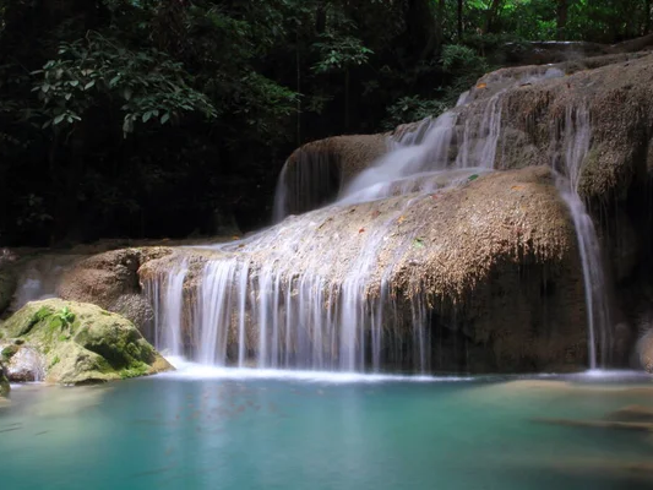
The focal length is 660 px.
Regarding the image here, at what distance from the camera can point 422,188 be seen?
780 centimetres

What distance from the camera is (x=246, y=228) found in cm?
1192

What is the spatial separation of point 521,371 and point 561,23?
11253 mm

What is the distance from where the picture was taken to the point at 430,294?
5.76m

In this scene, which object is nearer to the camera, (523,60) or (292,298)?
(292,298)

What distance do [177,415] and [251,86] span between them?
733 cm

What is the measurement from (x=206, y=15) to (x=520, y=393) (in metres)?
7.30

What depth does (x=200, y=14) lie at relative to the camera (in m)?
9.80

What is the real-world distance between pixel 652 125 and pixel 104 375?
5.60 metres

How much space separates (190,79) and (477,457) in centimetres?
750

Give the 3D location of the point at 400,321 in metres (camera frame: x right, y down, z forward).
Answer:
(0.66, 0.69, 5.95)

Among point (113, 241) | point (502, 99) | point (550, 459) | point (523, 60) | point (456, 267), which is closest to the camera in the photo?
point (550, 459)

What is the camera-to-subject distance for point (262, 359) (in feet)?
21.9

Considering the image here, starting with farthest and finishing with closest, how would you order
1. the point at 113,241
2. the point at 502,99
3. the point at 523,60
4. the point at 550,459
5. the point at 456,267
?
the point at 523,60 > the point at 113,241 > the point at 502,99 > the point at 456,267 > the point at 550,459

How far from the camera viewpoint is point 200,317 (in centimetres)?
703

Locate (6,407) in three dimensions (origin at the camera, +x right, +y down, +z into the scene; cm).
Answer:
(-228, 116, 477)

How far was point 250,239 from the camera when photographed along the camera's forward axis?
8.25 m

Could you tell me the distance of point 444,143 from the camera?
8.83m

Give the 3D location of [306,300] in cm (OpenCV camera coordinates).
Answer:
(-19, 54, 647)

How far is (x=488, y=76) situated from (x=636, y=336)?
549 centimetres

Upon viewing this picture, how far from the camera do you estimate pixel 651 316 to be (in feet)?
21.4

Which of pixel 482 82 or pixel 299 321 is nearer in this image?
pixel 299 321
